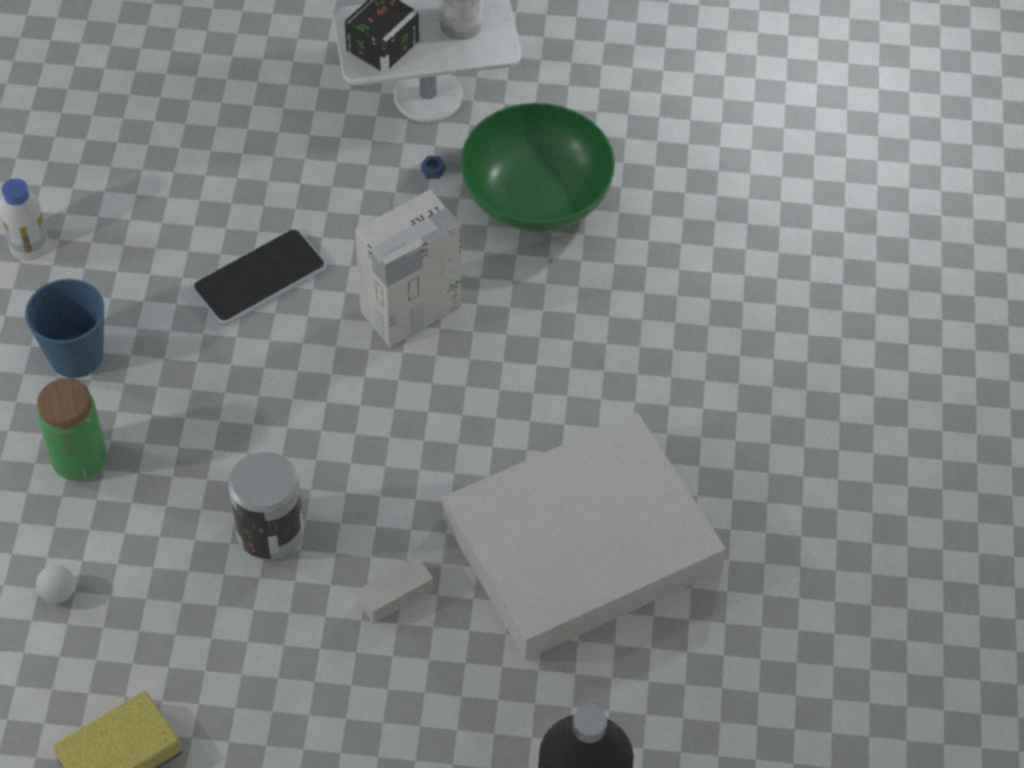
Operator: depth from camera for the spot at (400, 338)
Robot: 8.6 feet
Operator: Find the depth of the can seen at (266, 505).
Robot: 7.8 feet
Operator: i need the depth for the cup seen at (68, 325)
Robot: 8.6 feet
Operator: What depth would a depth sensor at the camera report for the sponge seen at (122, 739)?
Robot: 7.6 feet
